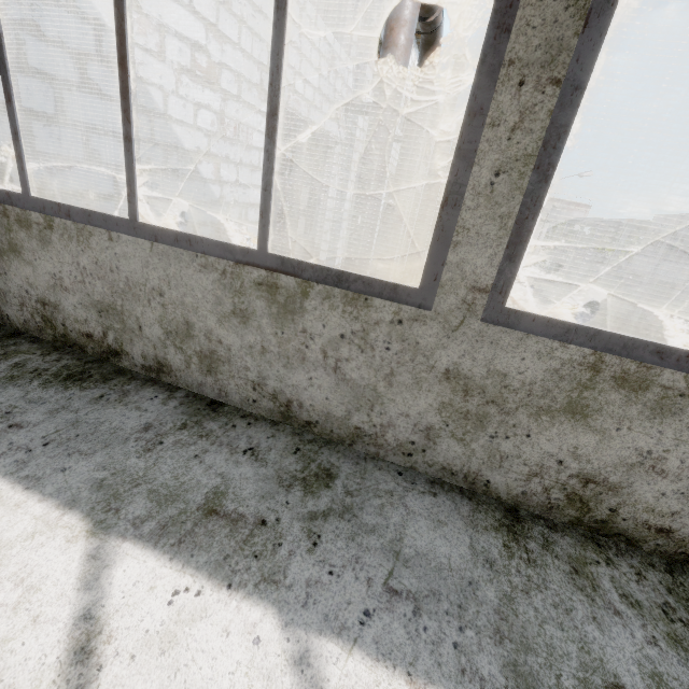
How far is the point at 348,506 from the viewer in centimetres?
143

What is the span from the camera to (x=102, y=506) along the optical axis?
48.8 inches

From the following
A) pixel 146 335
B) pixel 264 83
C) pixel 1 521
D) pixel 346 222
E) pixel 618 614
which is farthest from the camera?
pixel 346 222

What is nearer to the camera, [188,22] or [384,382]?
[384,382]

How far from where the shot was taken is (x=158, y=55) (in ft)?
10.5

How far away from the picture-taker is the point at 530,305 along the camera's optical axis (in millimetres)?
29609

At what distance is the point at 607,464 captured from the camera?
1400 millimetres

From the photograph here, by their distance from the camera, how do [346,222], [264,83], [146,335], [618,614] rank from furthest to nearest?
[346,222]
[264,83]
[146,335]
[618,614]

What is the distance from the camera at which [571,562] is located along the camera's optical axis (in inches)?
53.7

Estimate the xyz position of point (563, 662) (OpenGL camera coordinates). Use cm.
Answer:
(66, -96, -104)

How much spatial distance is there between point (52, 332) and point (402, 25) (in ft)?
25.2

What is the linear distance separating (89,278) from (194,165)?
2.66 metres

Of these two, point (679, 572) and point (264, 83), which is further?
point (264, 83)

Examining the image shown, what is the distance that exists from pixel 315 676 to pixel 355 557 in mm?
361

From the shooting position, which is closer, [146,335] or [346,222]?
[146,335]

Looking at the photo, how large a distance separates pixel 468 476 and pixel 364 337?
2.68 ft

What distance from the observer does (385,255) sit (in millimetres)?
11719

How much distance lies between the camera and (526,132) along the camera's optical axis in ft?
3.68

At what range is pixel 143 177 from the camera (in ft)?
11.1

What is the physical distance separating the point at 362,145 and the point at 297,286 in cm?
940

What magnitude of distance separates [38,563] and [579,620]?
5.72ft

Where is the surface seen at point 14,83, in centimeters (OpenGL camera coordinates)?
(-159, 126, -166)

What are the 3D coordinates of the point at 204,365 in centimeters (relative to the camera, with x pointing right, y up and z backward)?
(-77, -11, -188)
